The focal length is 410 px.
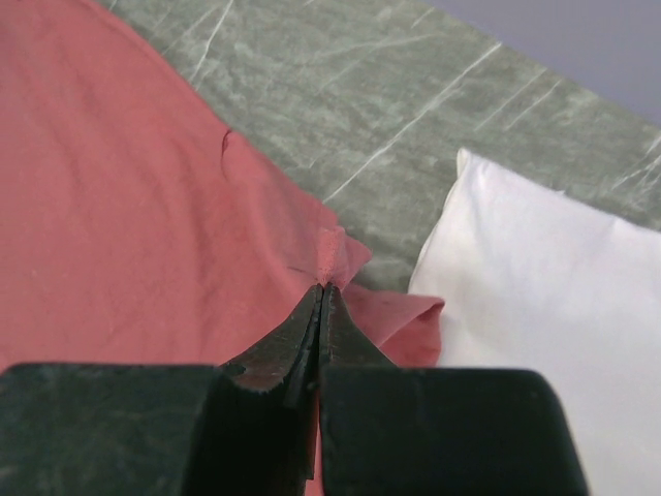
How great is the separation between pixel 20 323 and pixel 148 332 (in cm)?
10.0

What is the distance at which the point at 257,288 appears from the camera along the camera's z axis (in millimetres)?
319

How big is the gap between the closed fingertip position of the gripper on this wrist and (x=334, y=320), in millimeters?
43

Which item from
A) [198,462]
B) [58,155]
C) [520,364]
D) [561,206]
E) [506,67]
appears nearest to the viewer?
[198,462]

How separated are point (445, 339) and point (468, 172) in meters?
0.125

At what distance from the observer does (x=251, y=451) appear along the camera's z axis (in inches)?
1.87

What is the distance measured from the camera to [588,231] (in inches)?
12.23

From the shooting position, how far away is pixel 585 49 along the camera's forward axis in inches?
13.87

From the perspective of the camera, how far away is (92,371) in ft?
0.111

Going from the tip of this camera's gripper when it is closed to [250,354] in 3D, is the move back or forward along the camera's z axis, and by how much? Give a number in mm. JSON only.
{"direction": "back", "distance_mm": 64}

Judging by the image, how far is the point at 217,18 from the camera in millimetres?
362

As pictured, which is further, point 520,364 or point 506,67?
point 506,67

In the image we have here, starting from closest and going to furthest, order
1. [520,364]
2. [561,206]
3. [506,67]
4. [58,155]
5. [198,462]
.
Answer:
1. [198,462]
2. [520,364]
3. [561,206]
4. [58,155]
5. [506,67]

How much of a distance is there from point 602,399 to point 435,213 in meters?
0.180

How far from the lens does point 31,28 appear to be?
1.166 feet

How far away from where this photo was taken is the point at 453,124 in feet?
1.141

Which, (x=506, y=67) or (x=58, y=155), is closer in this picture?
(x=58, y=155)

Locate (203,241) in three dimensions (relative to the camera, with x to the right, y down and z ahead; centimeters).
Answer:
(-10.7, -0.4, 32.3)

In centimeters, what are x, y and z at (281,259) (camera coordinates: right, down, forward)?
(-4.2, 1.0, 30.2)

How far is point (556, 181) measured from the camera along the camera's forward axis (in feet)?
1.117

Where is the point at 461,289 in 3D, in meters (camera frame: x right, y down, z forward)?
(0.088, 0.031, 0.290)

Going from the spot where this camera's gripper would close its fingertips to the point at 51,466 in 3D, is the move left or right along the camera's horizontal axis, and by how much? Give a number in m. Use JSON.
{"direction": "left", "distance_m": 0.016}

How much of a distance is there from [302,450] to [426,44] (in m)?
0.373

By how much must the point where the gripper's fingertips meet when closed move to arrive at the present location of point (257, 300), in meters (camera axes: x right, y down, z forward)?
(-0.058, 0.024, 0.168)

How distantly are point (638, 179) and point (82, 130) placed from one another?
0.472 meters

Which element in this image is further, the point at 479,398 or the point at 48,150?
the point at 48,150

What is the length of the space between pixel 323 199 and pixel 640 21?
1.066ft
